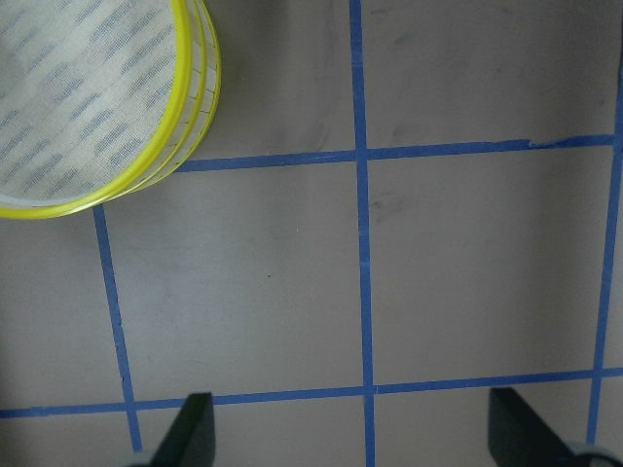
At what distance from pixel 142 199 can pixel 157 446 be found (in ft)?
0.858

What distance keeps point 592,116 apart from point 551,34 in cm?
8.3

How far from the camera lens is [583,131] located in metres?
0.409

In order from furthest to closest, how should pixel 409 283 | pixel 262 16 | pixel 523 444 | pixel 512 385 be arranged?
pixel 512 385 → pixel 409 283 → pixel 262 16 → pixel 523 444

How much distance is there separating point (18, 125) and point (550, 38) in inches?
16.85

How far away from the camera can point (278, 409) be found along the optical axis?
18.28 inches

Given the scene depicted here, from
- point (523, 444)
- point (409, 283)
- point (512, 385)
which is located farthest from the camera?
point (512, 385)

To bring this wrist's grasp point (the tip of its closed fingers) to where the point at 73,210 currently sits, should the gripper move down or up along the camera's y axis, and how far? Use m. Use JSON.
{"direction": "up", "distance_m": 0.073}

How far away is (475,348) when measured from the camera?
1.493ft

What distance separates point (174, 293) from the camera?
0.433 meters

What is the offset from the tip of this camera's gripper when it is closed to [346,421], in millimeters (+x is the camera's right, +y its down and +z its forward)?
(19, 140, 310)

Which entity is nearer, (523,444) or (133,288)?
(523,444)

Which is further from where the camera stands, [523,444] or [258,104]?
[258,104]

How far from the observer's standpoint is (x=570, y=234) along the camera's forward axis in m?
0.431

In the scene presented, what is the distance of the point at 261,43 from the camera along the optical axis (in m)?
0.385

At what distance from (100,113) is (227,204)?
137mm

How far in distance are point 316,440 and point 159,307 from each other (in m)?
0.215

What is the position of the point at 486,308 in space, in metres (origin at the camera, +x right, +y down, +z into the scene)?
(0.167, 0.078, 0.445)

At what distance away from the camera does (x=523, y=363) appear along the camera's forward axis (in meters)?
0.460

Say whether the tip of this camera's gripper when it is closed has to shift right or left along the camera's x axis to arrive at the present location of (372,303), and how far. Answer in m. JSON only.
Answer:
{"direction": "right", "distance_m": 0.043}

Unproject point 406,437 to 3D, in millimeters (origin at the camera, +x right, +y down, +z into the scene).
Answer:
(94, 219, 476)

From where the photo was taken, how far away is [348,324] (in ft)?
1.460

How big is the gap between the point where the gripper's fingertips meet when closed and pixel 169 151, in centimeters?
22.5

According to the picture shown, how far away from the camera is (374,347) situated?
0.452m

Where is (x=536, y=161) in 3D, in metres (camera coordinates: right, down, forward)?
(0.202, -0.063, 0.414)

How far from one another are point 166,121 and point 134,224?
170 millimetres
